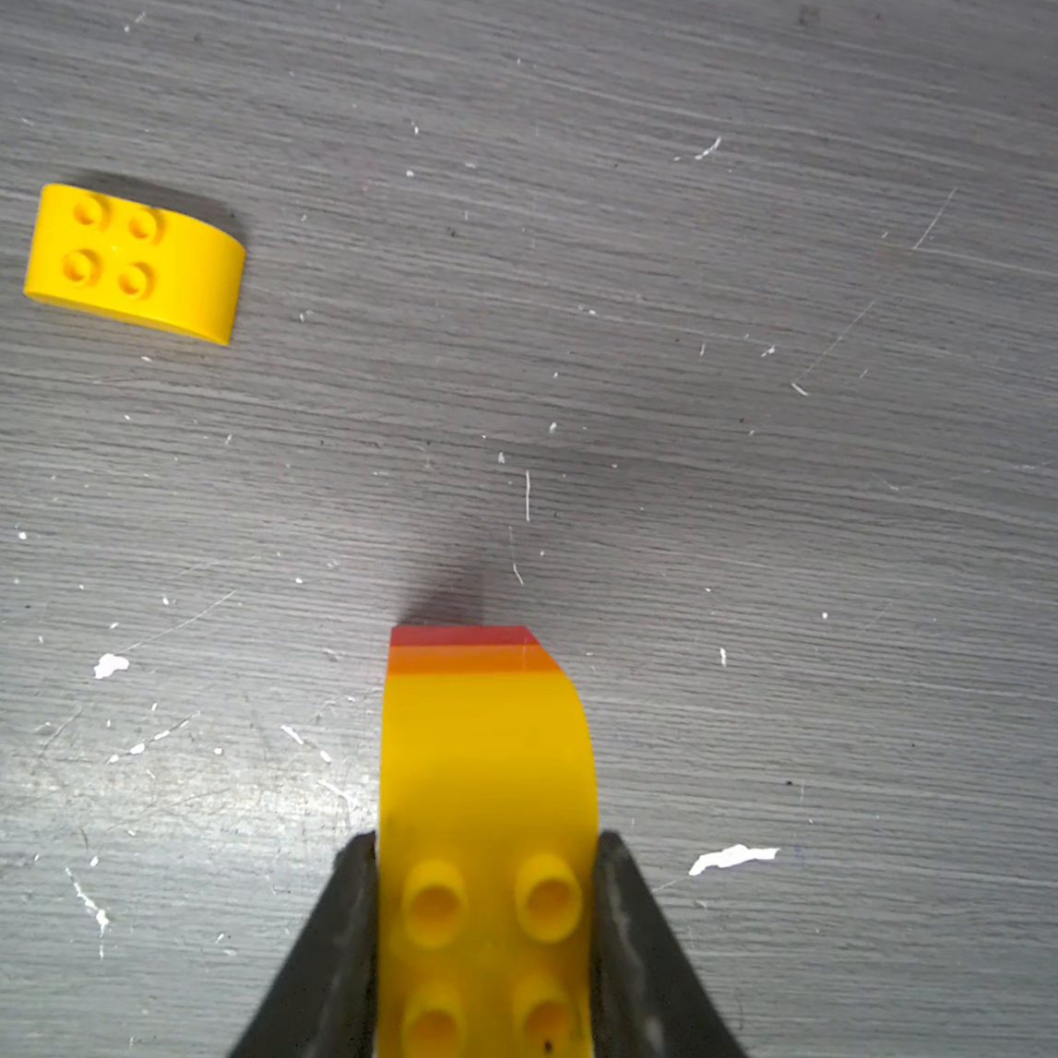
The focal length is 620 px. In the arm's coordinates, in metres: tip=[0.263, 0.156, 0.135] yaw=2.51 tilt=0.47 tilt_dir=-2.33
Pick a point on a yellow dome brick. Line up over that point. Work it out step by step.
Yellow dome brick: pixel (488, 746)
Spot straight below the gripper: (498, 863)
Offset right in the image ≈ -0.001 m
Offset up in the image ≈ 0.017 m
Image right, in the arm's axes = (cos(yaw), sin(yaw)) = (cos(2.51), sin(2.51)) = (-0.807, 0.590)
Image up, in the arm's axes = (-sin(yaw), cos(yaw)) = (-0.590, -0.807)
Move = offset right × image right + offset up × image up = -0.001 × (-0.807, 0.590) + 0.017 × (-0.590, -0.807) = (-0.009, -0.014) m
Goal = tip + move = (0.263, 0.156) + (-0.009, -0.014) = (0.254, 0.142) m
Distance to move = √((-0.009)² + (-0.014)²) = 0.017 m
Lined up before the move (within 0.02 m)? 0.017 < 0.02, so yes
